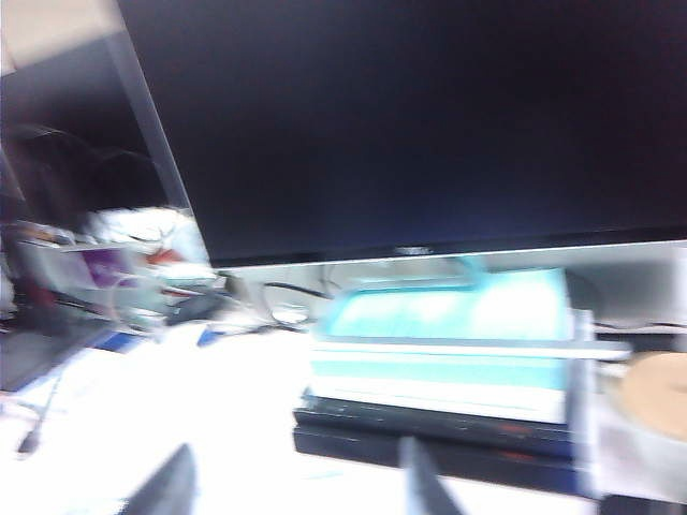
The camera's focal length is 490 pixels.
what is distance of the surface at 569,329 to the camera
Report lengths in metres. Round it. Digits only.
0.47
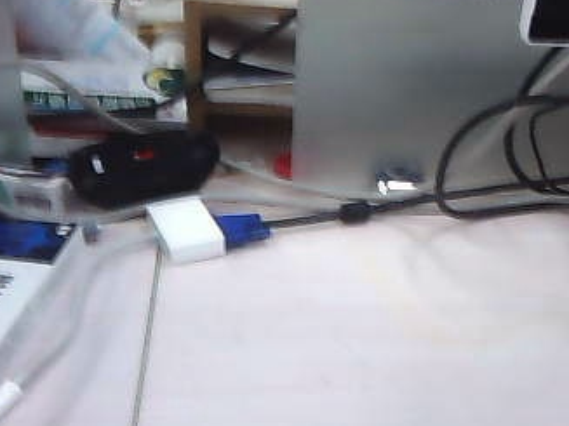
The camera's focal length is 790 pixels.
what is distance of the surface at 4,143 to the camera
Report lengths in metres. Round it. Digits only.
0.59
